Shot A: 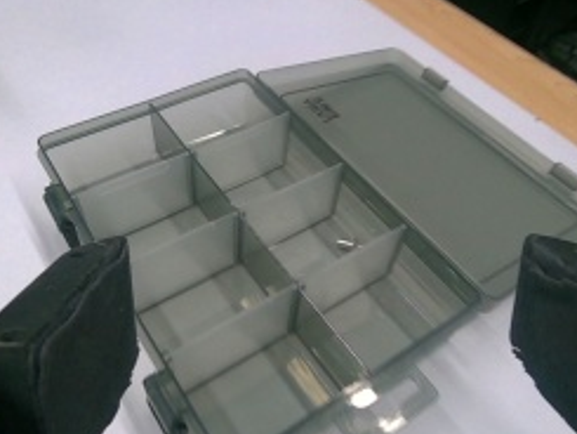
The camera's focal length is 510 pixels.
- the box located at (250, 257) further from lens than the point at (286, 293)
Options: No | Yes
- Yes
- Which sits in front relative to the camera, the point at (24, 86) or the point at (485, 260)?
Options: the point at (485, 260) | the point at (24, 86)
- the point at (485, 260)
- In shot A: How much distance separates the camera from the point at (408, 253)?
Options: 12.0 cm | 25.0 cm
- 25.0 cm
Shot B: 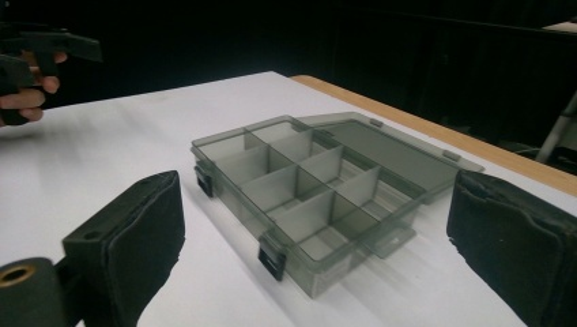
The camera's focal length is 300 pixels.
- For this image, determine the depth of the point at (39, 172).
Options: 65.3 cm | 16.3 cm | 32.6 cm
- 32.6 cm
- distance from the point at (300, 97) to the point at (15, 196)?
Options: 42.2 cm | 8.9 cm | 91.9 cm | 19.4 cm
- 42.2 cm
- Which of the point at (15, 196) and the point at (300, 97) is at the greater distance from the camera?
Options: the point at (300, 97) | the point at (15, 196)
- the point at (300, 97)
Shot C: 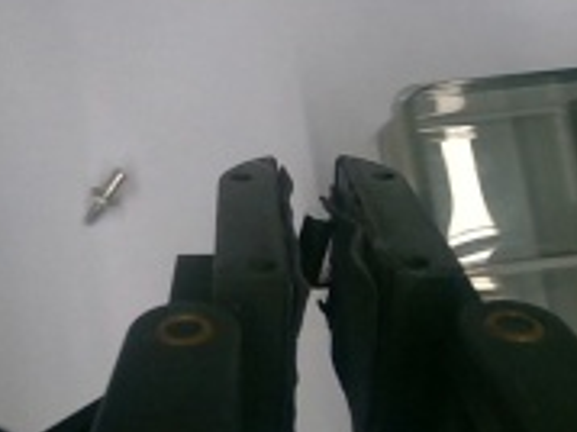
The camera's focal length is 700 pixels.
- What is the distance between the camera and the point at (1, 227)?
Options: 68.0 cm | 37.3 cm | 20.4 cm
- 20.4 cm
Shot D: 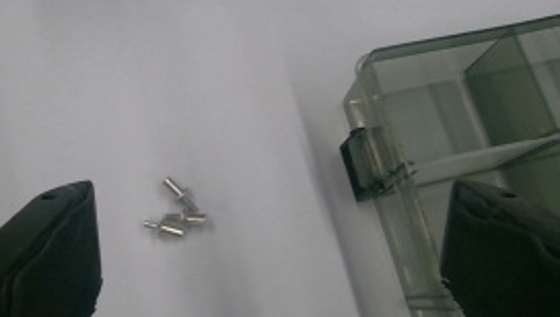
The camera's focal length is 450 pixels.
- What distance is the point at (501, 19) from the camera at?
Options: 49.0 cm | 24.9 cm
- 24.9 cm
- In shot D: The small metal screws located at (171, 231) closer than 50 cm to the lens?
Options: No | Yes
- Yes
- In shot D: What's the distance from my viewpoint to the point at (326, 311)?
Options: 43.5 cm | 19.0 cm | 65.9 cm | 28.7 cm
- 19.0 cm
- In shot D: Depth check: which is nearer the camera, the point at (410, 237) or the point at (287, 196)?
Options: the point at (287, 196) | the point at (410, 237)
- the point at (410, 237)
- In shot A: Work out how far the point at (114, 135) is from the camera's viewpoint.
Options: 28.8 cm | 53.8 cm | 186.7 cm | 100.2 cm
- 28.8 cm
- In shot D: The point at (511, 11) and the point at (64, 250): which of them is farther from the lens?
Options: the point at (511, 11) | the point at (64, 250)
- the point at (511, 11)
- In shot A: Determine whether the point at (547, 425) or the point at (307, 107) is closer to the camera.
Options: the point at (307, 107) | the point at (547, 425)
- the point at (547, 425)
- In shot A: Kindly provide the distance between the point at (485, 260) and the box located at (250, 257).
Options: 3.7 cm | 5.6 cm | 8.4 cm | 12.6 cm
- 12.6 cm
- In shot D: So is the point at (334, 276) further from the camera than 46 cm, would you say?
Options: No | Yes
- No
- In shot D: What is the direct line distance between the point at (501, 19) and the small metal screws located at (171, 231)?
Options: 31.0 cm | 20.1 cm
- 20.1 cm
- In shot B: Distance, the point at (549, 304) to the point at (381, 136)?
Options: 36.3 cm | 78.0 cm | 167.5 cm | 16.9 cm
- 36.3 cm
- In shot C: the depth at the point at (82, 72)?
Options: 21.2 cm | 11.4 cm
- 21.2 cm
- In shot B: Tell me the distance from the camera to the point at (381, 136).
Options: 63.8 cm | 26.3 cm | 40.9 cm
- 40.9 cm
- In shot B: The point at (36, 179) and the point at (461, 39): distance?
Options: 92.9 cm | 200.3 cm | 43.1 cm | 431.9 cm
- 200.3 cm
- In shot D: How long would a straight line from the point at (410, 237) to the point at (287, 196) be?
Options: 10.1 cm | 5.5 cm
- 5.5 cm
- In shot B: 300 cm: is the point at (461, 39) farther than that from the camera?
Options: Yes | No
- No
